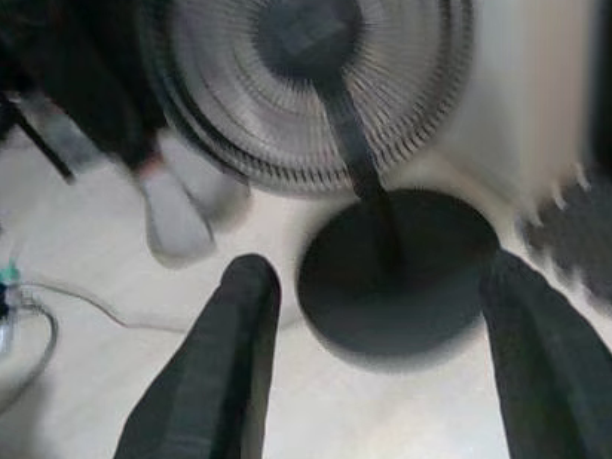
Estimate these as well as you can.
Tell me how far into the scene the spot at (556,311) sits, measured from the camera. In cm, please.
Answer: 8.3
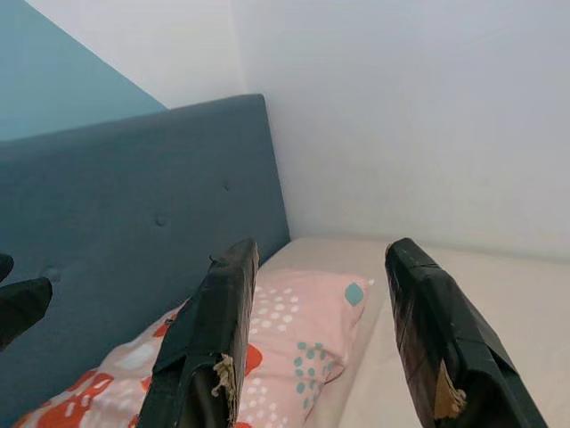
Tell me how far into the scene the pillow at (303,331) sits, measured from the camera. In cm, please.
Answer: 56.2
